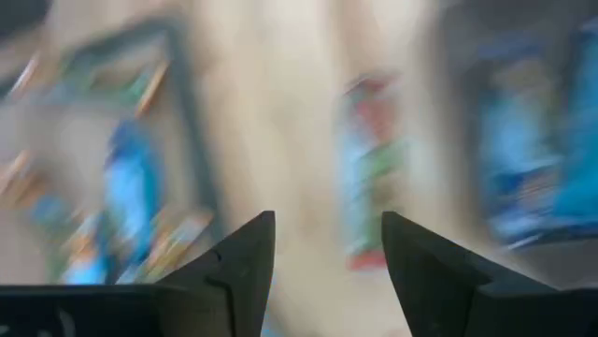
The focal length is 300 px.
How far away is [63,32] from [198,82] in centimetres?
16.3

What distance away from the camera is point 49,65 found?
0.980 feet

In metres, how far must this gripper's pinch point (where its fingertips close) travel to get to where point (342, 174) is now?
0.123

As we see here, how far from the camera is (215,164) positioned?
0.253 m

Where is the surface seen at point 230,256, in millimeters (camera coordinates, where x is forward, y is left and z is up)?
(70, 16, -20)

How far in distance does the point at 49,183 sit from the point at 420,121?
0.344 m

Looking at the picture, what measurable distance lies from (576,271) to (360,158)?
153 mm

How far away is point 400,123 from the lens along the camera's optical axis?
0.221m

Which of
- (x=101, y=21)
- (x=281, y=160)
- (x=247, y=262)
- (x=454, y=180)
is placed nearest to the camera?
(x=247, y=262)

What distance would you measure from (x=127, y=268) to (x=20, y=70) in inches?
9.51

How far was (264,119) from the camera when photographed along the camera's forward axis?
0.802 feet

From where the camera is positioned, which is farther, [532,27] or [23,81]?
[23,81]

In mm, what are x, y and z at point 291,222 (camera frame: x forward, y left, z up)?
(236, 6, -40)

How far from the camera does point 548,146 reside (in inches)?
7.20

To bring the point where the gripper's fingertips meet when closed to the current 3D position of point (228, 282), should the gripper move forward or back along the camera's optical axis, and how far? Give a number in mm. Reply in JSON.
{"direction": "back", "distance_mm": 50}

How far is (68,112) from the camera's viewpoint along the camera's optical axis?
0.291 m

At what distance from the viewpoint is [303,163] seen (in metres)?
0.236

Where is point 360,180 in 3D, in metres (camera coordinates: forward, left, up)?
(0.225, -0.045, -0.007)

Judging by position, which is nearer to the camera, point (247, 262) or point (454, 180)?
point (247, 262)

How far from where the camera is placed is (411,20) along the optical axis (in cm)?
22.2

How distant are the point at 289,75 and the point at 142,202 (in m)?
0.153

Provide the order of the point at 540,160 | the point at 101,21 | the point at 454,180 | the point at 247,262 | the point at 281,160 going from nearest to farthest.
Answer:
the point at 247,262 → the point at 540,160 → the point at 454,180 → the point at 281,160 → the point at 101,21

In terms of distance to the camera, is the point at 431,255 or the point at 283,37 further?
the point at 283,37

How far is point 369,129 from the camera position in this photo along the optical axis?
0.226 meters

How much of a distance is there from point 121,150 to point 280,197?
133mm

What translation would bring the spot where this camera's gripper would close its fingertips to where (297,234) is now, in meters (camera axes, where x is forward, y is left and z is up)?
(0.126, 0.012, -0.031)

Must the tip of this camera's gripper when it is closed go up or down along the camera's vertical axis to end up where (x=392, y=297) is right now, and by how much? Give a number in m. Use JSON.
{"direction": "down", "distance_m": 0.072}
